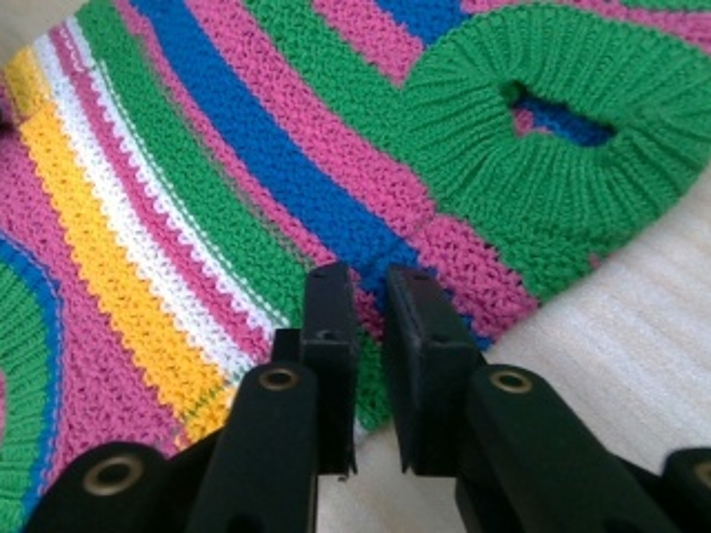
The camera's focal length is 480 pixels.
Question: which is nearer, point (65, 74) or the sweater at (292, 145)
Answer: the sweater at (292, 145)

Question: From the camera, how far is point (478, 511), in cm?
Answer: about 6.6 cm

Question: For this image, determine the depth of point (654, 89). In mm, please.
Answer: about 95 mm

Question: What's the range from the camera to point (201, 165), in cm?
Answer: about 11.4 cm

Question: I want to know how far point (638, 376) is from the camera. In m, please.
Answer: about 0.103 m

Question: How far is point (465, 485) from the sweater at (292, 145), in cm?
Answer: about 7.6 cm

